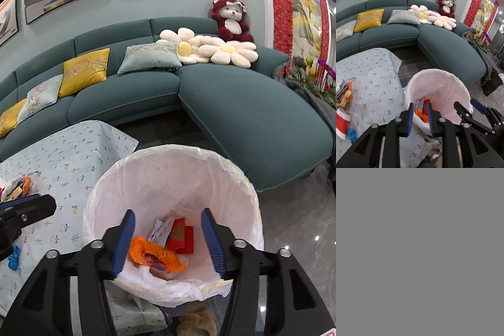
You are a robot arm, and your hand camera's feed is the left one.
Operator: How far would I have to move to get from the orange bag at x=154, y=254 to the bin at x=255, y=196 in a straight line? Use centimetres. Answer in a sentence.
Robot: From the orange bag at x=154, y=254 to the bin at x=255, y=196 it is 24.6 centimetres.
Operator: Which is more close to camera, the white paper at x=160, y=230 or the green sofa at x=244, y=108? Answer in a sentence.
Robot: Measured from the camera, the closer of the white paper at x=160, y=230 and the green sofa at x=244, y=108 is the white paper.
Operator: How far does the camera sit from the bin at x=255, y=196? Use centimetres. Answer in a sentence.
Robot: From where the picture was taken, the bin at x=255, y=196 is about 20.4 centimetres away.
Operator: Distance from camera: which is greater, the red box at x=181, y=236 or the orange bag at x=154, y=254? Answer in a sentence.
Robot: Between the red box at x=181, y=236 and the orange bag at x=154, y=254, the more distant from the lens is the red box.
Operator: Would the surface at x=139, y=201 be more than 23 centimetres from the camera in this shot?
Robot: yes
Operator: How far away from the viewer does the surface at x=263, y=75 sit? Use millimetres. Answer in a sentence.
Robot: In camera coordinates, the surface at x=263, y=75 has a depth of 819 millimetres.
